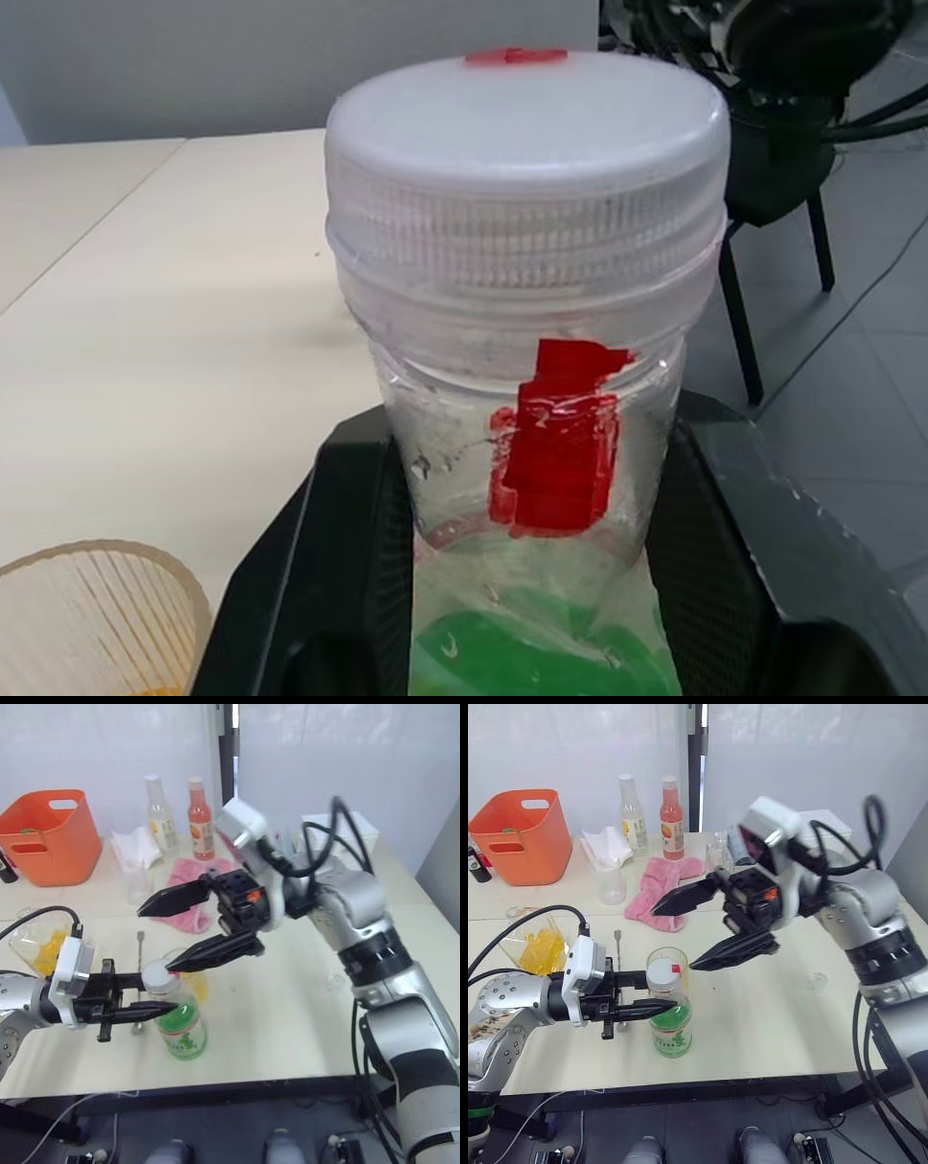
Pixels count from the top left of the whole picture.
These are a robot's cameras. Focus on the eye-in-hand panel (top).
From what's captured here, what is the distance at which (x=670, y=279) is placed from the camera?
5.9 cm

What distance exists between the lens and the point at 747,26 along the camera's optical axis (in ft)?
0.88

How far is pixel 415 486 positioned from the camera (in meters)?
0.08

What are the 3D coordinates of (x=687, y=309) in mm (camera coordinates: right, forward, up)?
(20, 62, 3)

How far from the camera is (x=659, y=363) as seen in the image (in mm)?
64

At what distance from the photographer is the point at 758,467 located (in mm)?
68

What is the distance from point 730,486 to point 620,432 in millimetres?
11

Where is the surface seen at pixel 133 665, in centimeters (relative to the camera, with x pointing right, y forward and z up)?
(-8.7, 17.8, -8.3)

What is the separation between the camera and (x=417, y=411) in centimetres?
6.9

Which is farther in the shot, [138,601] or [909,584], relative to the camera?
[909,584]

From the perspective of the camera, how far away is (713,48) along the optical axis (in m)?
0.29

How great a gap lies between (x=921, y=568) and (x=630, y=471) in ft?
1.10

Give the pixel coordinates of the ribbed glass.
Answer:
(56, 663)

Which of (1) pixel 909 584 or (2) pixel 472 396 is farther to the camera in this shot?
(1) pixel 909 584

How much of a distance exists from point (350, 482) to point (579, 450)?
2.3cm

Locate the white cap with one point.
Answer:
(526,125)

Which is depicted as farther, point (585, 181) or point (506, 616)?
point (506, 616)

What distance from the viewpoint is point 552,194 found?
0.176 feet

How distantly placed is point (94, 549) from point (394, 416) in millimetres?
128
